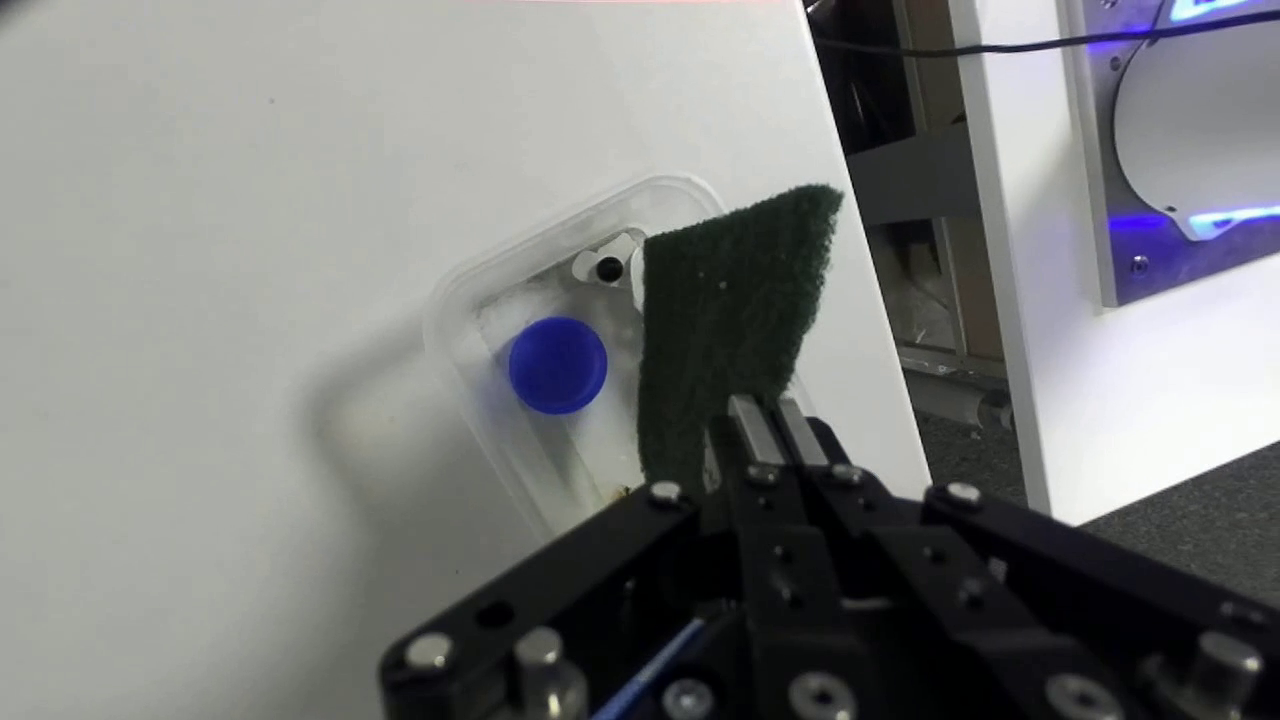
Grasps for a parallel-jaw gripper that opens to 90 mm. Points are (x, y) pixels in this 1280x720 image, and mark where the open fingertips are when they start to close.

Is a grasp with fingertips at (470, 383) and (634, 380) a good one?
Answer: Yes

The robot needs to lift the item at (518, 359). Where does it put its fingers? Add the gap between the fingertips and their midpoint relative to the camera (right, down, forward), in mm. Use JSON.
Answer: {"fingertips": [[500, 415], [608, 310]], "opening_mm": 61, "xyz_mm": [-36, 0, 296]}

